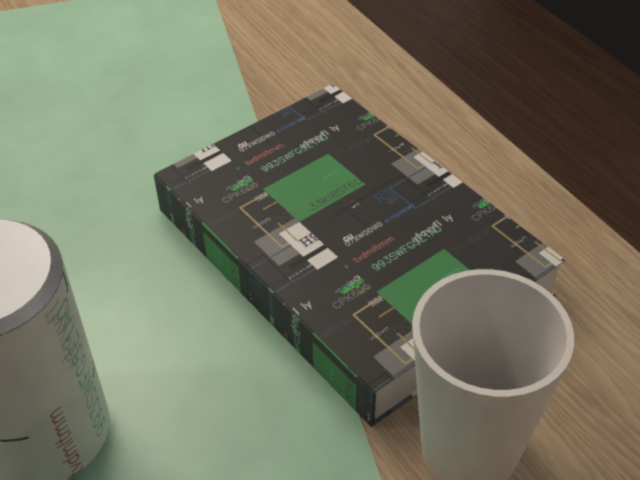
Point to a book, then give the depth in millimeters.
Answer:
[341, 237], 525 millimeters

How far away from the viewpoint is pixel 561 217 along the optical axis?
0.58 meters

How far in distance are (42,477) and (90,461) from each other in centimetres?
2.4

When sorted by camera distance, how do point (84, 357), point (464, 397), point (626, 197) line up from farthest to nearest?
1. point (626, 197)
2. point (84, 357)
3. point (464, 397)

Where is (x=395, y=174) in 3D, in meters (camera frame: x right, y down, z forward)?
(0.044, -0.038, 0.559)

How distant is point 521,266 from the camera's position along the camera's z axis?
509 millimetres

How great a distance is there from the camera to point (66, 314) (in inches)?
15.71

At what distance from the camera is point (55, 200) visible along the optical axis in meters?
0.59

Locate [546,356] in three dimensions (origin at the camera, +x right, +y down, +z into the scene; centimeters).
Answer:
(9.9, 5.1, 42.2)

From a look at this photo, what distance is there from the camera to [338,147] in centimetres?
57.6

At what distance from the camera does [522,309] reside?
16.81 inches

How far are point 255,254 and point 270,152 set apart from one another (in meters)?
0.08

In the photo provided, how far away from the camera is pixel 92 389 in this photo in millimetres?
441

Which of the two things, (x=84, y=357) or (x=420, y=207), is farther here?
(x=420, y=207)

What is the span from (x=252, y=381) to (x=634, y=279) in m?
0.22

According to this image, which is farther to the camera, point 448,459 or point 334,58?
point 334,58

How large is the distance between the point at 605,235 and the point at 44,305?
335 millimetres

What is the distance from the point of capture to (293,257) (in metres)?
0.52
